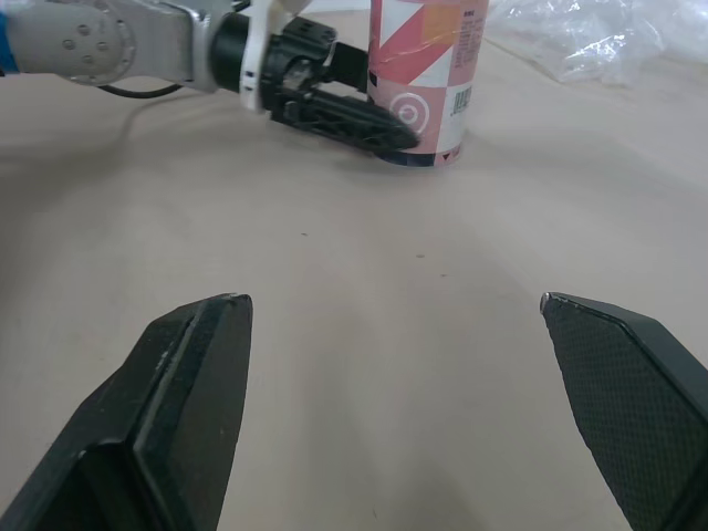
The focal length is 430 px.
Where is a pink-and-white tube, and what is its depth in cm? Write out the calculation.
Pixel: (424, 50)
Endpoints: (369, 80), (471, 84)
Apparent size = sqrt((471 - 369)**2 + (84 - 80)**2) = 102 px
Actual size ~ 5.9 cm
Distance from the camera = focal length * actual size / apparent size = 430 * 5.9 / 102 = 24.9 cm
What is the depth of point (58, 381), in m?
0.150
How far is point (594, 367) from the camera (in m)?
0.080
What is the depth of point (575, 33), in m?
0.409
